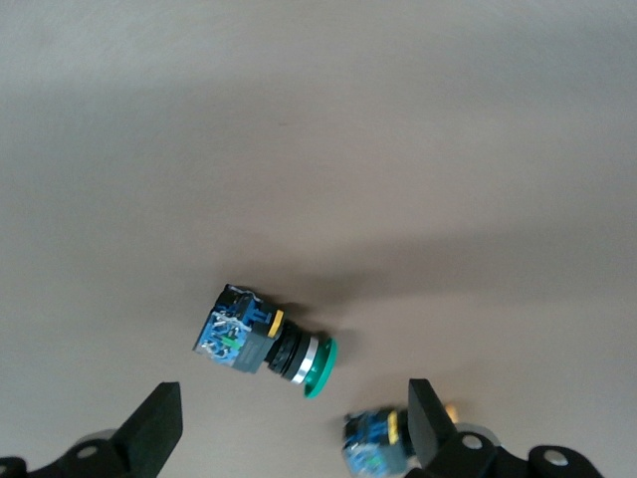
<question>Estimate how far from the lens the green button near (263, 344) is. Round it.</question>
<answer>approximately 22 centimeters</answer>
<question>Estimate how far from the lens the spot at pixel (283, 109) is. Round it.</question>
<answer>approximately 18 centimeters</answer>
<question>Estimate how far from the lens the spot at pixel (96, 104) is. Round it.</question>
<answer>approximately 18 centimeters</answer>
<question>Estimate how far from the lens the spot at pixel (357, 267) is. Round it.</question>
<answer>approximately 22 centimeters</answer>
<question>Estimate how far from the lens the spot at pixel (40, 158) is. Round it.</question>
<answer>approximately 20 centimeters</answer>
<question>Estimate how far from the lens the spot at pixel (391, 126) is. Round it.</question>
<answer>approximately 18 centimeters</answer>
